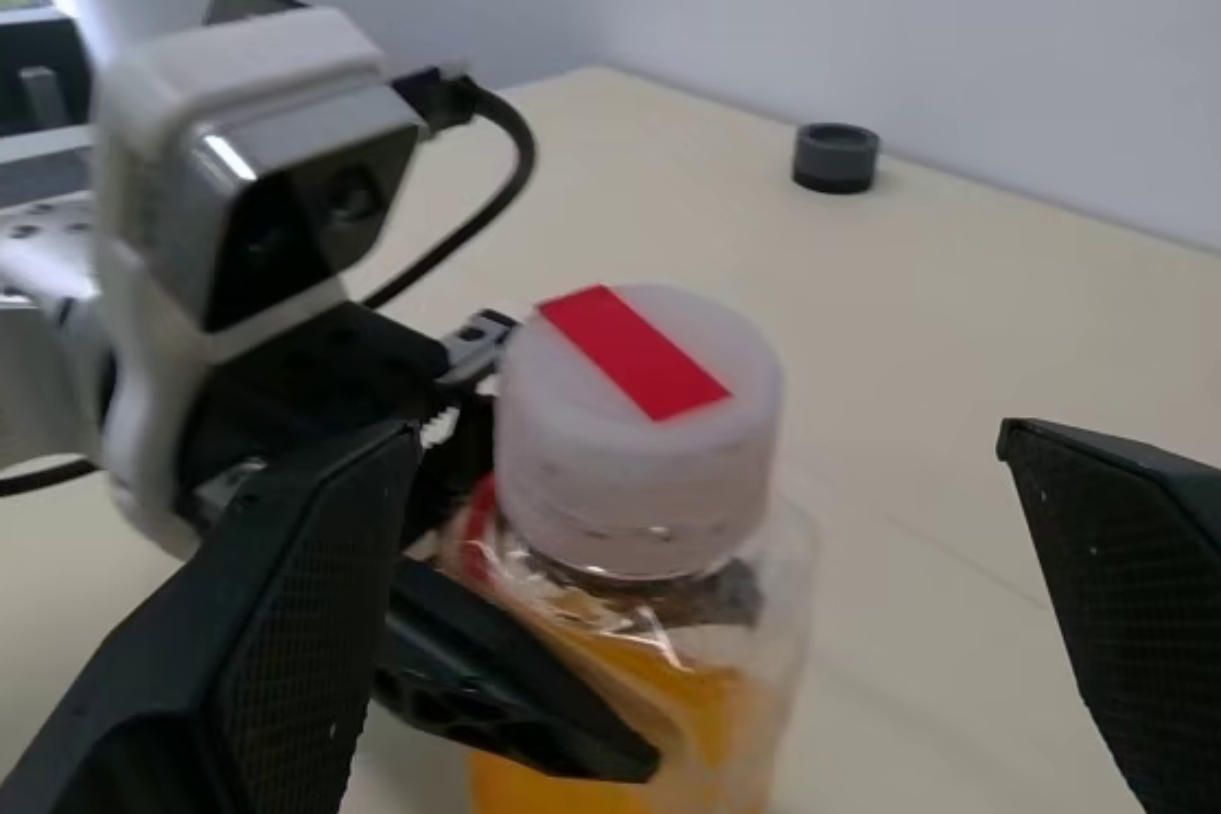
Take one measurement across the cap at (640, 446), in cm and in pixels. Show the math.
Real span: about 4.6 cm
Edge pixels: (640, 285), (640, 583)
Span in pixels = 583 - 285 = 298 px
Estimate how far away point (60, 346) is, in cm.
19.1
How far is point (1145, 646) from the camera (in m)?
0.075
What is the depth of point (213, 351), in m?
0.154
